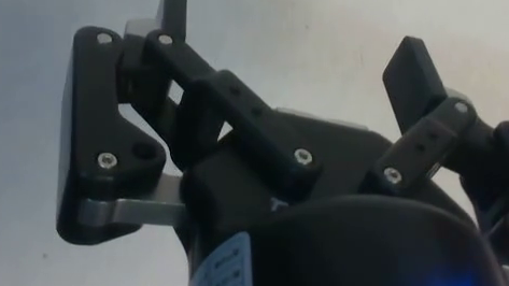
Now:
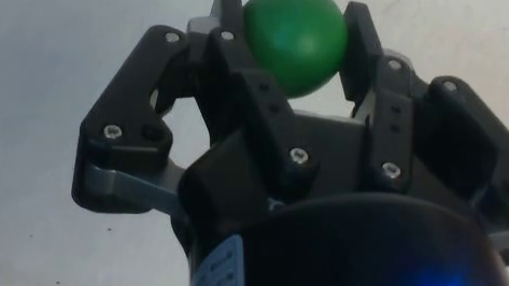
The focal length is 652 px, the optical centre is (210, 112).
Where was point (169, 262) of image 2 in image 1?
out of view
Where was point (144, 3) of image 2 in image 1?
out of view
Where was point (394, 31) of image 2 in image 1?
[404, 9]
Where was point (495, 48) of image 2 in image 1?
out of view
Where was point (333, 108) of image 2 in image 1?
[322, 106]
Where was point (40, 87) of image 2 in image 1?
out of view
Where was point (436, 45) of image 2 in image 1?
[456, 26]
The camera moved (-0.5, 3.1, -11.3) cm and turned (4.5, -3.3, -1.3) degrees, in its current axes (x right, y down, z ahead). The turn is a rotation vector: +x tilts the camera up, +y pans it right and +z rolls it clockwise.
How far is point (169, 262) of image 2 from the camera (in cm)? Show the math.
Match in image 1: out of view, so can't triangulate
Depth by eye ≈ 59.3 cm
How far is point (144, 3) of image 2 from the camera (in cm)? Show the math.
Match in image 1: out of view, so can't triangulate
Depth by eye ≈ 45.6 cm
